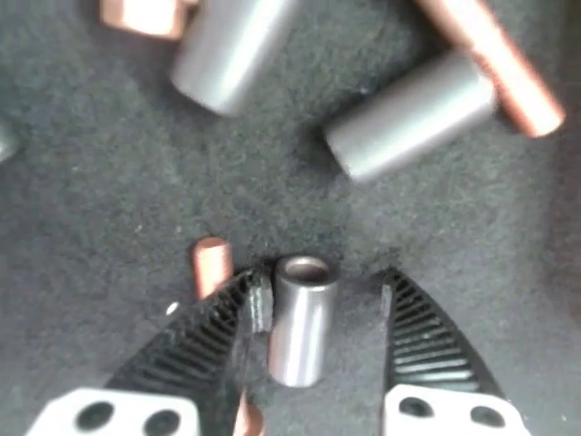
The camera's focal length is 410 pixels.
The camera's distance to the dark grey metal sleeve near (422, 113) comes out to 4 inches.
